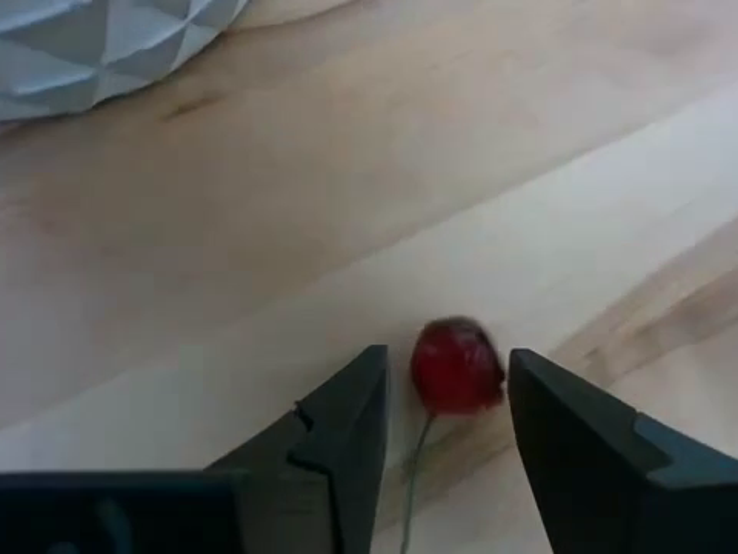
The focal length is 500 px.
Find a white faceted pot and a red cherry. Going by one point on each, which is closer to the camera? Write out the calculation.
White faceted pot: pixel (11, 59), depth: about 7.4 cm
Red cherry: pixel (455, 368), depth: about 10.6 cm
Comparison: 7.4 < 10.6
Answer: white faceted pot
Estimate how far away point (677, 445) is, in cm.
6.4
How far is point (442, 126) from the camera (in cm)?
11.7
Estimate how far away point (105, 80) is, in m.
0.09
